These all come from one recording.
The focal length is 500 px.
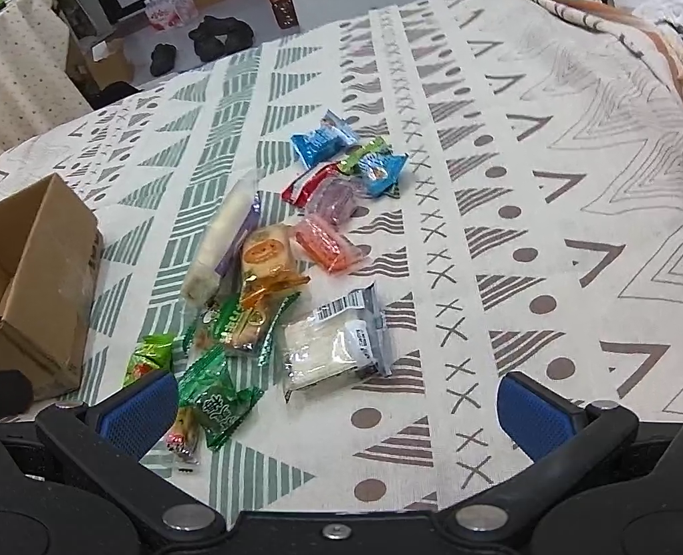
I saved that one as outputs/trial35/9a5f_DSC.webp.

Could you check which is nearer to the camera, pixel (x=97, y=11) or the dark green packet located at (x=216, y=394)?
dark green packet located at (x=216, y=394)
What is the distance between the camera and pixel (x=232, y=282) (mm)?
363
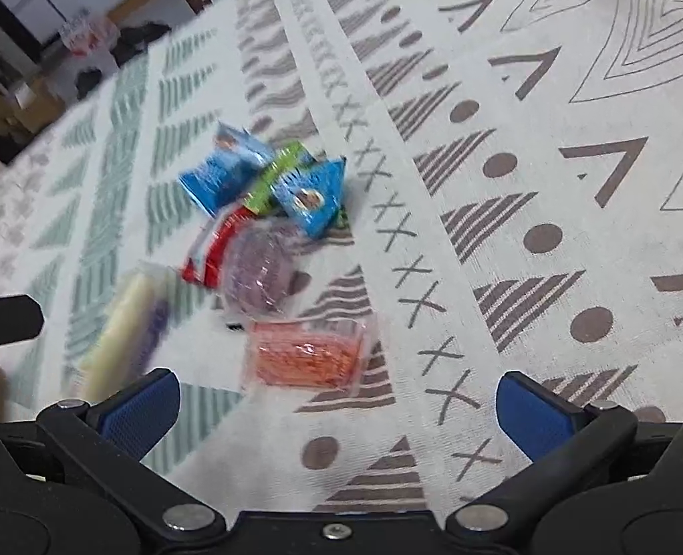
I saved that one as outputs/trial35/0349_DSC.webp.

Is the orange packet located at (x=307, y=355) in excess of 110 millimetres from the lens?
Yep.
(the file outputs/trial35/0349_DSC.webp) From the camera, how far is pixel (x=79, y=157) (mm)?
481
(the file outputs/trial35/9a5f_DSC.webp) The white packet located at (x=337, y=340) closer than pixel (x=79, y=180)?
Yep.
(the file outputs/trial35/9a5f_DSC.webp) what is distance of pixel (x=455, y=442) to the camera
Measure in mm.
267
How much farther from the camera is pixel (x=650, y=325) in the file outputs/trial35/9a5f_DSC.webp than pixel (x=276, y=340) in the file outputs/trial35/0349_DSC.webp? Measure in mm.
44
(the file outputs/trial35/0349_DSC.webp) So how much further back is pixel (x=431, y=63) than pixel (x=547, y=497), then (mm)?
225
